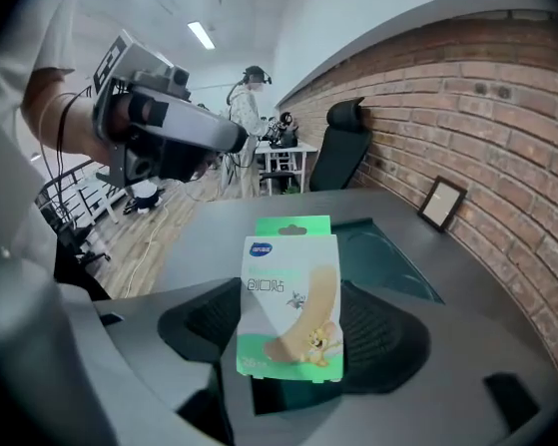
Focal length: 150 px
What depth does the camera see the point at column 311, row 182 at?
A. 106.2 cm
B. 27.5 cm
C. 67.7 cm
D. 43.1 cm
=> A
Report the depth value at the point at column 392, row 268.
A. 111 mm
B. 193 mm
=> B
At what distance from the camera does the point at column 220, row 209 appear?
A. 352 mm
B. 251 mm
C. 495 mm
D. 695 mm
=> C
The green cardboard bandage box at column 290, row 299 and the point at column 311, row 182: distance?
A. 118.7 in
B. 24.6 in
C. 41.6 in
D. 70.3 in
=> C
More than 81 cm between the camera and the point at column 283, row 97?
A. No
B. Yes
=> B
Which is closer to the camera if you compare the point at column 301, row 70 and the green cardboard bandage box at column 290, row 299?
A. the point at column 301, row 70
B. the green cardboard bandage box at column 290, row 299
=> B
